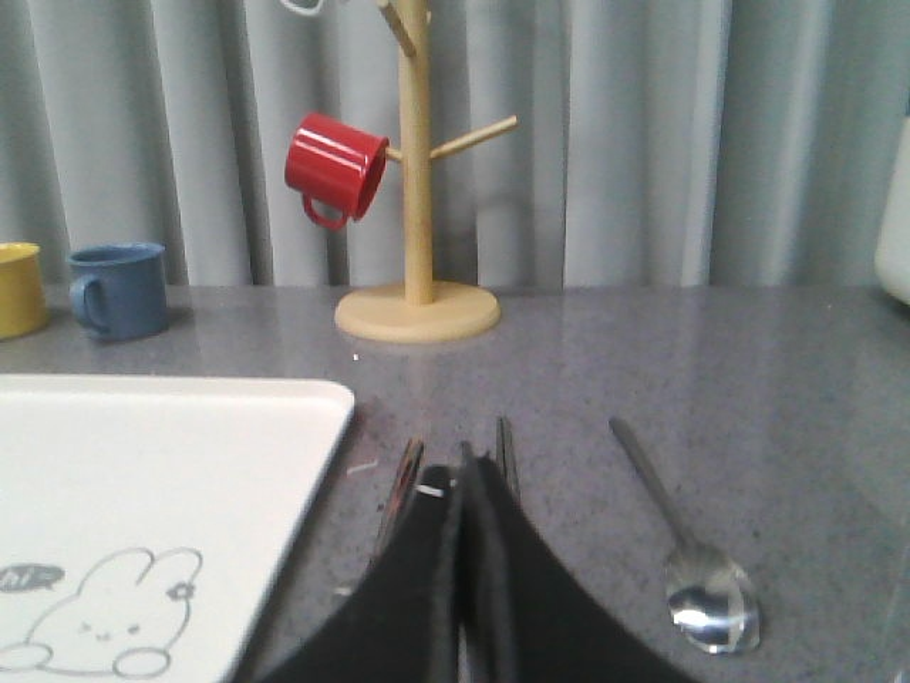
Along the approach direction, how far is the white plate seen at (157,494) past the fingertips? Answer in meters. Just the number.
0.208
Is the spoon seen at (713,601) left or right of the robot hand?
right
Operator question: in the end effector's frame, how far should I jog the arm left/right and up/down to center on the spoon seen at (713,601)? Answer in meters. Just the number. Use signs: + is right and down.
[0.101, 0.131]
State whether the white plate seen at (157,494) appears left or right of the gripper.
left
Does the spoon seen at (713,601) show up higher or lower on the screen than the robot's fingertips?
lower
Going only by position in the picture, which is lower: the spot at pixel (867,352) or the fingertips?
the fingertips
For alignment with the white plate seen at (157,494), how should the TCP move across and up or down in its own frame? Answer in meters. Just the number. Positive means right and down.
[-0.155, 0.137]
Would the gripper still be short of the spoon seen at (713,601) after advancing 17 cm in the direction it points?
no
